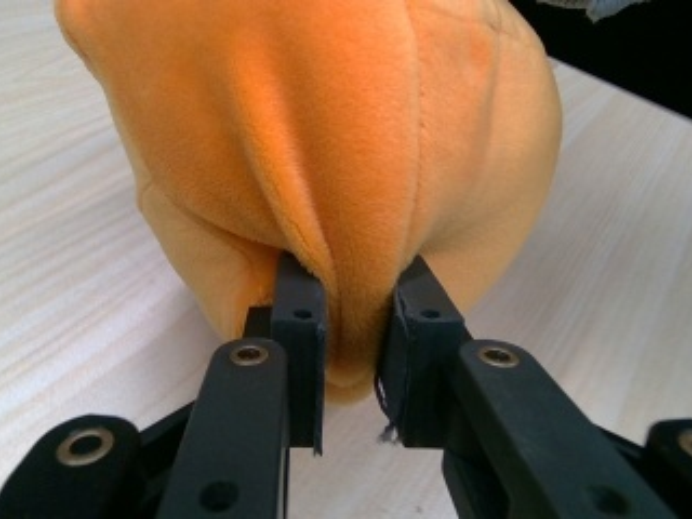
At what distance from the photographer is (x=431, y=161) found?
7.9 centimetres

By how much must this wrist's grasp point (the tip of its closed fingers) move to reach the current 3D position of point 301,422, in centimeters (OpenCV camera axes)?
(-0.8, 2.1, -3.5)

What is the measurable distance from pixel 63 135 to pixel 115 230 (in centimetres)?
7.3

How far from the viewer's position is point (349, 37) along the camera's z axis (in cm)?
6.9

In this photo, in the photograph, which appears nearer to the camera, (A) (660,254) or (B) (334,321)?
(B) (334,321)

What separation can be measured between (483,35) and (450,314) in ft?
0.16

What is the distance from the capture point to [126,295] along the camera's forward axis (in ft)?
0.56

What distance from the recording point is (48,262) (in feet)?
0.56

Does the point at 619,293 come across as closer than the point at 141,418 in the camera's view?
No

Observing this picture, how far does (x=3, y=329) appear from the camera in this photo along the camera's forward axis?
0.494 ft

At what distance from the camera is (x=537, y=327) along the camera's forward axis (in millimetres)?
206

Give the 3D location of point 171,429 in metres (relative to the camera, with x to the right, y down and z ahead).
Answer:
(-0.025, 0.025, 0.065)

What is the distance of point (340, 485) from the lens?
0.14 m

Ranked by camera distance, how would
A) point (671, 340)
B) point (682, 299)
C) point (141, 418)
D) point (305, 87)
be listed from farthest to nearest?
point (682, 299), point (671, 340), point (141, 418), point (305, 87)

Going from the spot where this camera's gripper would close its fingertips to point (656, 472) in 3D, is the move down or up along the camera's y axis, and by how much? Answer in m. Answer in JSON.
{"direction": "down", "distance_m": 0.019}

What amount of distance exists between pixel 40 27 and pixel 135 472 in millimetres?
333

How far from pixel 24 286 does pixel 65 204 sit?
45mm

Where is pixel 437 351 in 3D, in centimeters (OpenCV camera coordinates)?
(1.4, 1.4, 7.5)

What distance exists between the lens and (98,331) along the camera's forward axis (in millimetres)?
158

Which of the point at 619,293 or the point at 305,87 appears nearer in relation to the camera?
the point at 305,87

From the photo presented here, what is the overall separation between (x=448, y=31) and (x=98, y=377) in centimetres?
14.3

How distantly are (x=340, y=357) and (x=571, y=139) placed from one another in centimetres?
29.6

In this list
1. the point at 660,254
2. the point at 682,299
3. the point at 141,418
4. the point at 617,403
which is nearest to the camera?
the point at 141,418

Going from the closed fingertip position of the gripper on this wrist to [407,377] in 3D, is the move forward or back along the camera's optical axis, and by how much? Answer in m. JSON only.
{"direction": "back", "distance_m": 0.036}

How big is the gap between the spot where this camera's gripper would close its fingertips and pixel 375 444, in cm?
7.0

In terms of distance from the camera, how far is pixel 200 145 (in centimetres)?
8.0

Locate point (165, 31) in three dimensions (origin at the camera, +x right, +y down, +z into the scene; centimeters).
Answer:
(-3.0, -3.8, 7.4)
